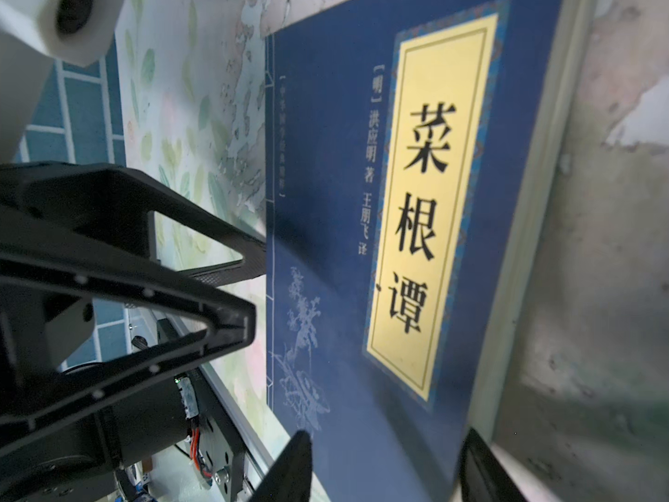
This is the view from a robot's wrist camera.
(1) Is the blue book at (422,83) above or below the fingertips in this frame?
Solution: Above.
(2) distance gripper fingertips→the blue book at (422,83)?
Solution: 3.9 in.
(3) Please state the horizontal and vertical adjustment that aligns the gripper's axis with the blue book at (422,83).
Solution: Right 0.5 in, up 3.6 in.
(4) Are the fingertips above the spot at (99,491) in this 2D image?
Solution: Yes.
